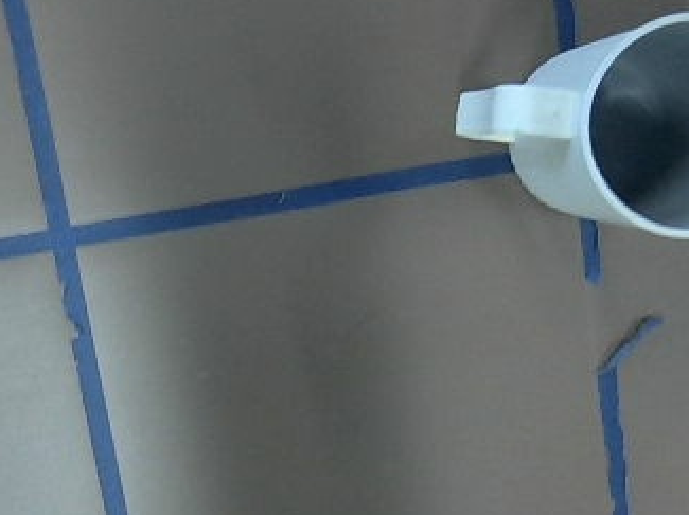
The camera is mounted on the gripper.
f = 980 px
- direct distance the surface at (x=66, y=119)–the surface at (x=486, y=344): 8.6in
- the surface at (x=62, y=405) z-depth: 17.3in
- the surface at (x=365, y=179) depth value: 17.7in
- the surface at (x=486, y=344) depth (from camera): 18.4in
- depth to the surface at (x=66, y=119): 16.8in
